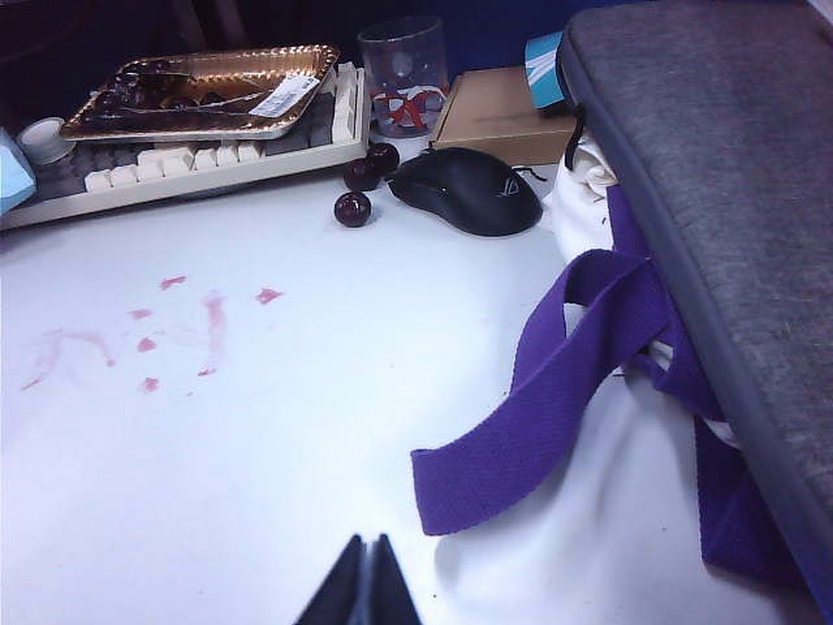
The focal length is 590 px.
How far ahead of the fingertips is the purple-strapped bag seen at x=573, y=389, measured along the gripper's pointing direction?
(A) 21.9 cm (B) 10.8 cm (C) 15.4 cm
B
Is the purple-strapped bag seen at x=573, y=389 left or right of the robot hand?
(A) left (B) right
B
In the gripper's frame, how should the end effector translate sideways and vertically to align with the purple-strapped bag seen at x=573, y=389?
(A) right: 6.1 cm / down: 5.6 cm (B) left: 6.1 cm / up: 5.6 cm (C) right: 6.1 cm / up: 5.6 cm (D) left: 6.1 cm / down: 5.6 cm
A
